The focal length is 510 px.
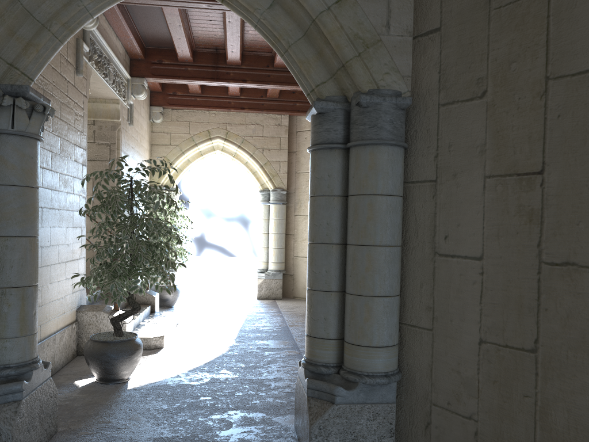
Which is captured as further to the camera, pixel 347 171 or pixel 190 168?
pixel 190 168

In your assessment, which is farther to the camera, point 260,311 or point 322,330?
point 260,311

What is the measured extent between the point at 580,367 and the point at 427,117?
4.02 feet

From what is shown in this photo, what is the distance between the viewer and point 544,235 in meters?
1.89

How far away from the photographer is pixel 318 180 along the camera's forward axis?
2.49 m

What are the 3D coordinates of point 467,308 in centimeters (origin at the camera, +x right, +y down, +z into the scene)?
(74, 27, 217)

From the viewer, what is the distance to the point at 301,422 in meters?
2.58

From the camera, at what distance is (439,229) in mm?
2295

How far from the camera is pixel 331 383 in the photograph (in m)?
2.37

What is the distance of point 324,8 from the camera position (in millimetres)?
2290

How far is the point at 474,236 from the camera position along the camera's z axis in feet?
7.03

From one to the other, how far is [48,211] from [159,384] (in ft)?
4.80

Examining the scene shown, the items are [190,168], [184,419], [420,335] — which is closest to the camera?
[420,335]

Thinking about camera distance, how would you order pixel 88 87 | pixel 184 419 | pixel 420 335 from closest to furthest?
1. pixel 420 335
2. pixel 184 419
3. pixel 88 87

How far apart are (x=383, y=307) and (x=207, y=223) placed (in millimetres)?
7815

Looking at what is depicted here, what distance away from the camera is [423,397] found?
2.37 m

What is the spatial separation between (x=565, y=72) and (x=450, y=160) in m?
0.56

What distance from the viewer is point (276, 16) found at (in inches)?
95.5

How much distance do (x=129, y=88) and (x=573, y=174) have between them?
5.43 metres

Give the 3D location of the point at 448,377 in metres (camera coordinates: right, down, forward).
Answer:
(0.68, 0.58, 2.25)

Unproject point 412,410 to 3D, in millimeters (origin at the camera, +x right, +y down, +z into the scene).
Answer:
(559, 788, 2421)

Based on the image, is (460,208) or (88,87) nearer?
(460,208)

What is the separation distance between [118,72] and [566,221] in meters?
5.09
